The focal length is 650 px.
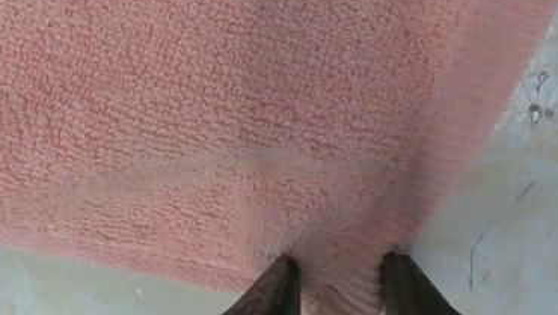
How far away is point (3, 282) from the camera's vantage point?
16.3 centimetres

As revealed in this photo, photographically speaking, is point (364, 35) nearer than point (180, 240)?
Yes

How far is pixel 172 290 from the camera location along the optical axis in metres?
0.158

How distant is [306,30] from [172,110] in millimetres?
32

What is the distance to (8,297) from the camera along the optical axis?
16.5 centimetres

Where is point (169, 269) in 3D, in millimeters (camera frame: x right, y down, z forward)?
(-25, 26, 155)

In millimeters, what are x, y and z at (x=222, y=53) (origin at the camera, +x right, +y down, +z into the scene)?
(-10, -20, 129)

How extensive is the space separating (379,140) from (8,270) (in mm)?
94

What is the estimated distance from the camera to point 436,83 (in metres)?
0.126

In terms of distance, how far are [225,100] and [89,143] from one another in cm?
3.0

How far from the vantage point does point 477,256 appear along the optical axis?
0.144 m

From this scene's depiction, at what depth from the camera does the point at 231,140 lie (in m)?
0.136

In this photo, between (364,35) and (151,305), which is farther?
(151,305)

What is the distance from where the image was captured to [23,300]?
0.165 m

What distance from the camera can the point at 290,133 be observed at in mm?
134

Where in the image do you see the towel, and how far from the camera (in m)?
[100, 35], 0.130 m
